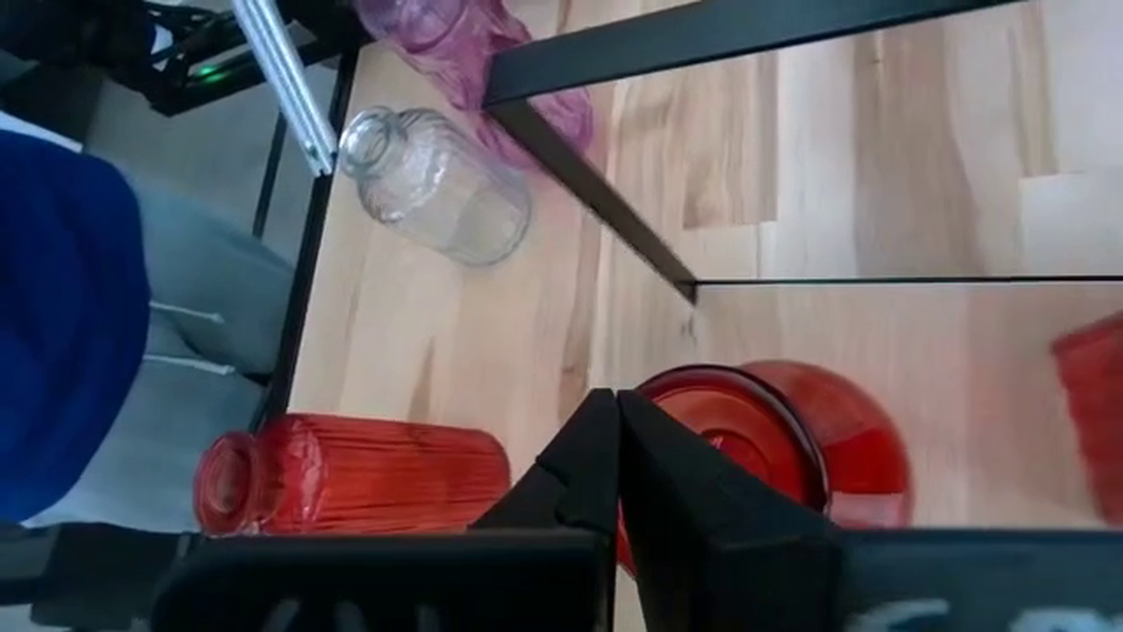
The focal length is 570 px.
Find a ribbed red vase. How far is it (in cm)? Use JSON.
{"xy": [334, 474], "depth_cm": 20.5}
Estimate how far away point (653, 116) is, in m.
0.30
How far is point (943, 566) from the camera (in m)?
0.04
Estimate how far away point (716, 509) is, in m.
0.06
